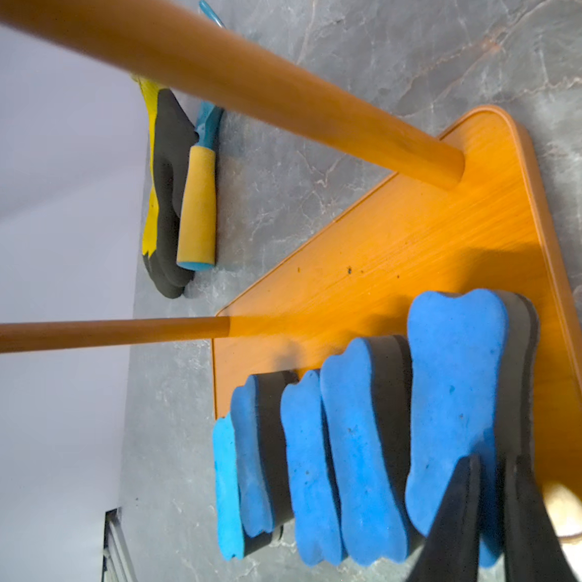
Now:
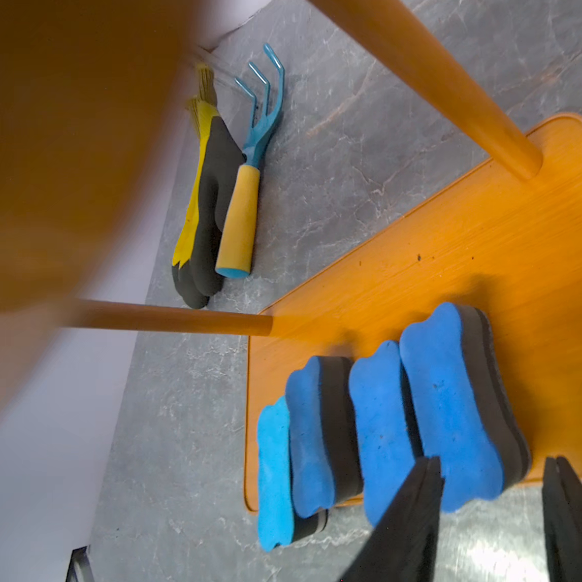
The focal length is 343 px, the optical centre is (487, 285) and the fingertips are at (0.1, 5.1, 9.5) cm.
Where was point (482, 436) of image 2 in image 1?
[388, 494]
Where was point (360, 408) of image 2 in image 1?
[290, 438]
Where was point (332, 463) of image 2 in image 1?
[269, 490]
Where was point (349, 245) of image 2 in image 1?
[297, 243]
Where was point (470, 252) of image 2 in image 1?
[395, 269]
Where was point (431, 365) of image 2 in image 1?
[346, 407]
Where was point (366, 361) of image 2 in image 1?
[294, 389]
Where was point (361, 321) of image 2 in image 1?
[302, 333]
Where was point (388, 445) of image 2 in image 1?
[313, 483]
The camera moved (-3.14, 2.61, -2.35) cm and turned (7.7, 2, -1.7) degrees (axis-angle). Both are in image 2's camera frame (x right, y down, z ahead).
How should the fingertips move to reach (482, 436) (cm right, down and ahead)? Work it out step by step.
Same point in image 1: (388, 494)
Lens distortion: small
Corrected for the turn = (388, 494) rotated by (-7.7, -2, 1.7) degrees = (357, 563)
Disparity in y = 563 - 436 = 127 px
Pixels from centre = 563 - 285 = 278 px
Depth = (focal length * move down - pixels from centre * move ahead) / disparity = (343 * 2.61 - 278 * (-2.35)) / 127 = (895.23 - (-653.3)) / 127 = 1548.53 / 127 = 12.2 cm
Right of the camera ≈ -0.2 cm
Down from the camera ≈ 5.0 cm
Offset = (right, down, depth) - fingertips = (-0.2, 5.0, 12.2) - (0.1, 5.1, 9.5) = (-0.3, -0.1, 2.7) cm
Would closing now pinch that exact spot? no
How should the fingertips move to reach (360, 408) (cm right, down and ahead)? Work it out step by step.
Same point in image 1: (290, 438)
Lens distortion: small
Corrected for the turn = (290, 438) rotated by (-7.7, -2, 1.7) degrees = (253, 495)
Disparity in x = 253 - 360 = -107 px
Pixels from centre = 253 - 487 = -234 px
Depth = (focal length * move right - pixels from centre * move ahead) / disparity = (343 * (-3.14) - (-234) * (-2.35)) / (-107) = (-1077.02 - 549.9) / (-107) = -1626.92 / (-107) = 15.2 cm
Right of the camera ≈ -5.7 cm
Down from the camera ≈ 5.1 cm
Offset = (right, down, depth) - fingertips = (-5.7, 5.1, 15.2) - (0.1, 5.1, 9.5) = (-5.8, 0.0, 5.7) cm
Would closing now pinch that exact spot? no
